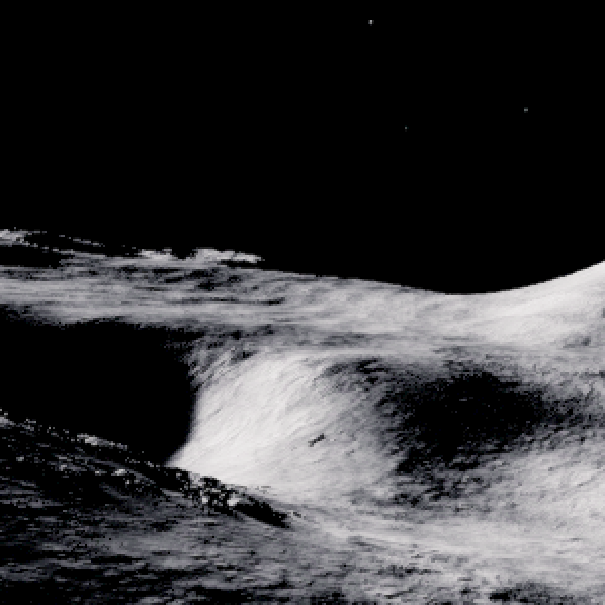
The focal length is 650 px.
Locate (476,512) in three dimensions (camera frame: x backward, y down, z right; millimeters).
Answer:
(-49678, 16952, 13684)

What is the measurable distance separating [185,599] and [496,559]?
22.4m

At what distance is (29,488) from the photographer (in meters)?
18.1

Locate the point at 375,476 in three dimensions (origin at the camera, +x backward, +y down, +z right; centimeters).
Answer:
(-5647, 1599, 647)

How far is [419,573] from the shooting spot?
22.4 meters

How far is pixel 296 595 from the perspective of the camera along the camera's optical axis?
54.0 ft

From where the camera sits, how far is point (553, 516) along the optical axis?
50634 mm

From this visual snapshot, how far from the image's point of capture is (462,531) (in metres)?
43.3

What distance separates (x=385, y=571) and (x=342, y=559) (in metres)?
1.53

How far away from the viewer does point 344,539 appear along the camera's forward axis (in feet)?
84.5

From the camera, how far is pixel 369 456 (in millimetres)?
61813

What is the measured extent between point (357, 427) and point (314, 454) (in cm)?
735

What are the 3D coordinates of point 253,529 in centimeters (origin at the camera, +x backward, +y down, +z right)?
(-2200, 823, -175)

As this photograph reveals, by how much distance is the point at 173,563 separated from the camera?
16.0 m

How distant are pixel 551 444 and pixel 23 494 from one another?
63.3 m

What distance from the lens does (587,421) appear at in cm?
7693

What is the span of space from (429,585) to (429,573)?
1.71m
